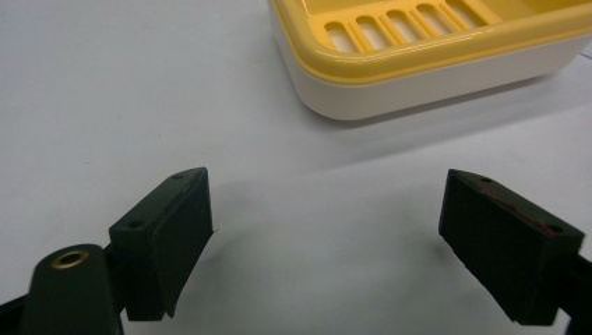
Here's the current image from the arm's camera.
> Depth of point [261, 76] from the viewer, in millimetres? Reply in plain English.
Measured from the camera, point [261, 76] is 154 mm away.
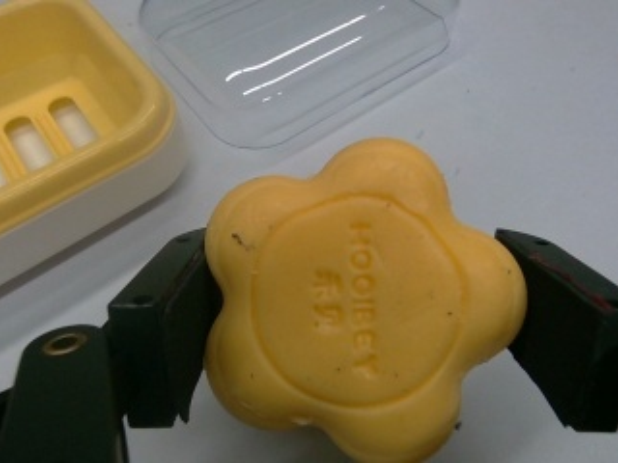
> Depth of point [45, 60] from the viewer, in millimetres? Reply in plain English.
Measured from the camera, point [45, 60] is 169 mm away.
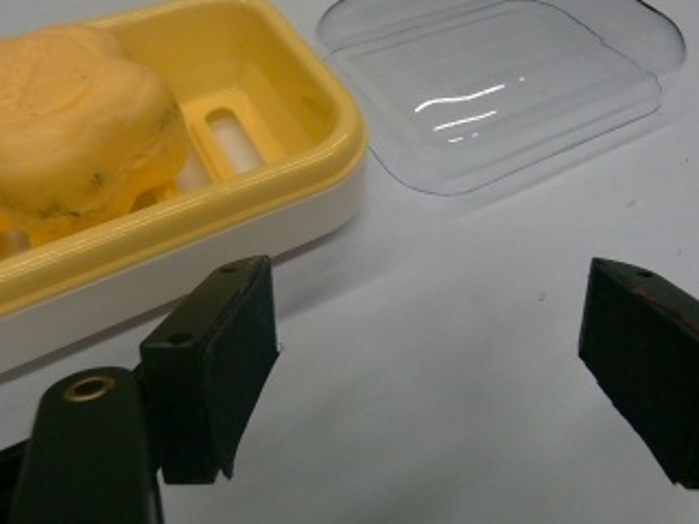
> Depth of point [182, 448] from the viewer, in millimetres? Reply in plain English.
Measured from the camera, point [182, 448] is 69 mm away.
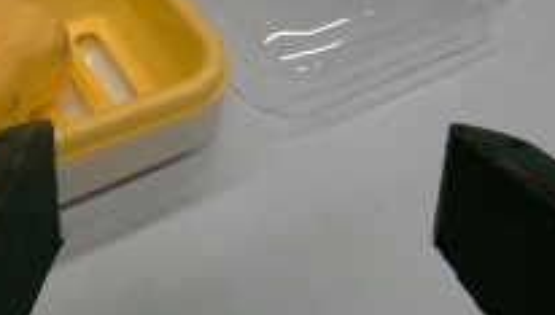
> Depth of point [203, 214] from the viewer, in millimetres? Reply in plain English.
Measured from the camera, point [203, 214] is 190 mm away.
